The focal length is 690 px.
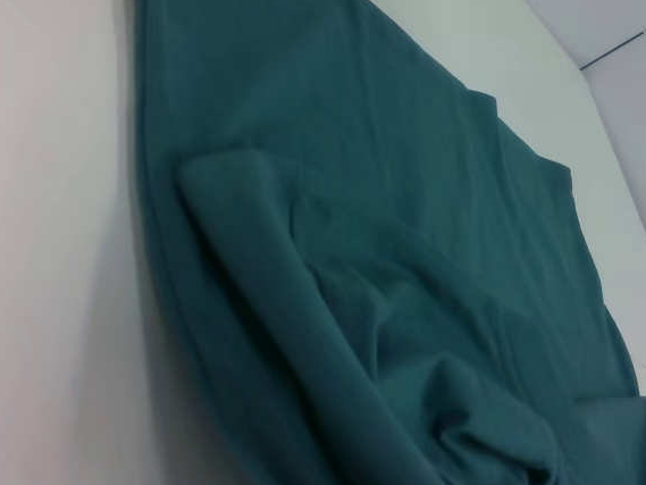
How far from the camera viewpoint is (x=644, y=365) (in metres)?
0.67

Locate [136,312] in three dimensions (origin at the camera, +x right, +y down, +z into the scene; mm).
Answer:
(-62, 24, 233)

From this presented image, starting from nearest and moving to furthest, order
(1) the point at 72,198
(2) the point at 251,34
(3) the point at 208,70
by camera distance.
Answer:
(1) the point at 72,198 < (3) the point at 208,70 < (2) the point at 251,34

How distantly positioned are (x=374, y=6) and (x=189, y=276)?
1.142ft

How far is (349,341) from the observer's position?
1.022 feet

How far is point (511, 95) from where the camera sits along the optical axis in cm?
73.7

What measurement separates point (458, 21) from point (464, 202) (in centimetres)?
28.6

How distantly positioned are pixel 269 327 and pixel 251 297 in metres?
0.01

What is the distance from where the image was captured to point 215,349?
0.806 ft

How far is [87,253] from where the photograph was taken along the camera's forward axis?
228 mm

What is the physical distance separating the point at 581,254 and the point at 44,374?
0.55 meters

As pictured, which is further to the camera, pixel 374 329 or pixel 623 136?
pixel 623 136

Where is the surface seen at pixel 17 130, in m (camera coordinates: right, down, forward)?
(-0.100, -0.037, 0.228)

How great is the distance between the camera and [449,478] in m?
0.32

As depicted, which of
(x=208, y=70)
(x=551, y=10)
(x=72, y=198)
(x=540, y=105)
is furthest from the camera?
(x=551, y=10)

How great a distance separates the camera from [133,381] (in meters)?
0.22

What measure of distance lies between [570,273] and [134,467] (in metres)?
0.48

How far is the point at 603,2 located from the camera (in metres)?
1.03

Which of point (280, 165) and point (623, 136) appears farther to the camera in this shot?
point (623, 136)

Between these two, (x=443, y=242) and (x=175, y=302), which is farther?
(x=443, y=242)

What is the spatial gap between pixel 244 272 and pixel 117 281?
5.3cm

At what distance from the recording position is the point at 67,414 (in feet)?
0.65

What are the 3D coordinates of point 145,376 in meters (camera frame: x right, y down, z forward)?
(-0.057, 0.043, 0.225)
